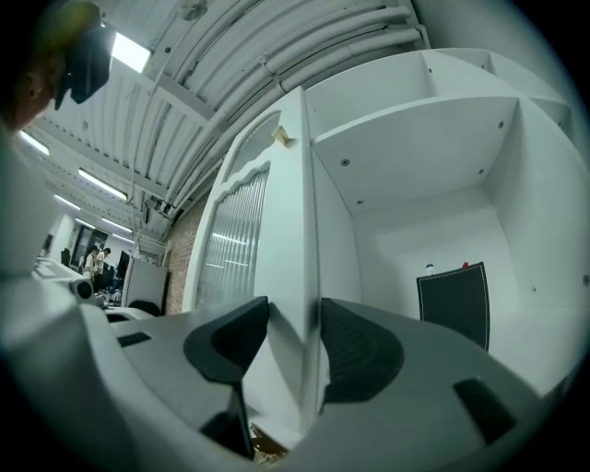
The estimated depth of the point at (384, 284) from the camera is twenty-seven centimetres.
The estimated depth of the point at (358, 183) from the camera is twenty-six centimetres.
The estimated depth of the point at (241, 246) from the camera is sixteen centimetres.
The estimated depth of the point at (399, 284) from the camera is twenty-five centimetres.
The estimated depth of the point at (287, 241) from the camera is twelve centimetres.
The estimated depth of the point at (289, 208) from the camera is thirteen centimetres.
